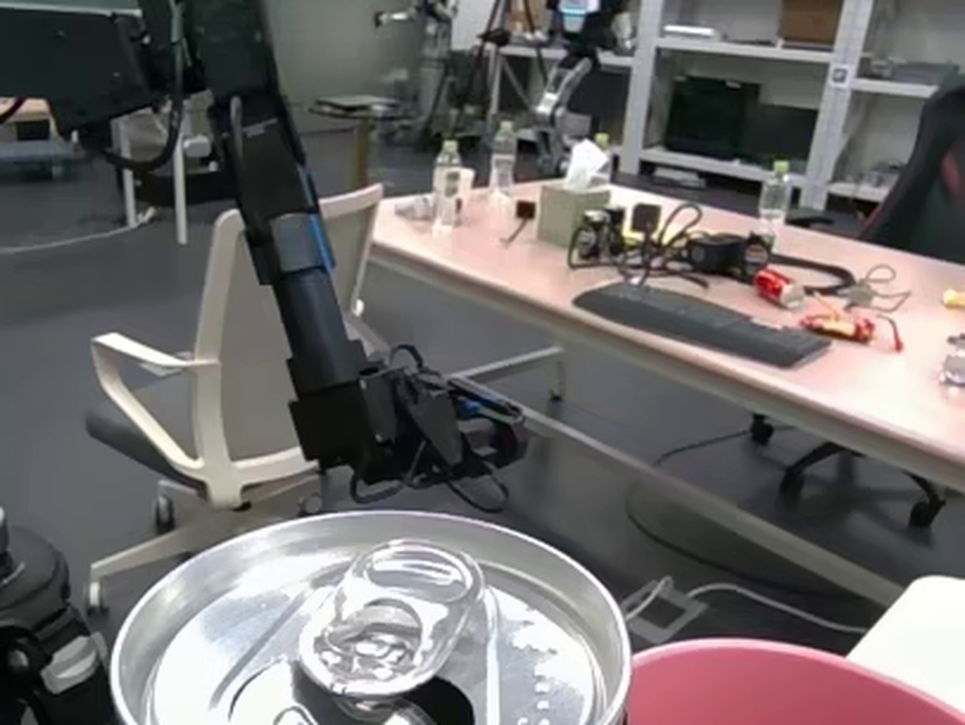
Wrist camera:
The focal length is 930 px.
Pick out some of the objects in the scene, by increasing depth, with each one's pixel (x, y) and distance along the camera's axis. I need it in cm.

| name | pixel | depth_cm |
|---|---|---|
| black keyboard | [661, 312] | 168.2 |
| beige office chair | [215, 424] | 174.0 |
| tissue box | [559, 212] | 215.7 |
| clear plastic bottle | [776, 203] | 217.7 |
| clear plastic bottle | [448, 167] | 230.1 |
| clear plastic bottle | [505, 148] | 264.7 |
| white metal shelf | [873, 86] | 603.8 |
| white metal shelf | [768, 53] | 629.1 |
| white metal shelf | [657, 155] | 715.8 |

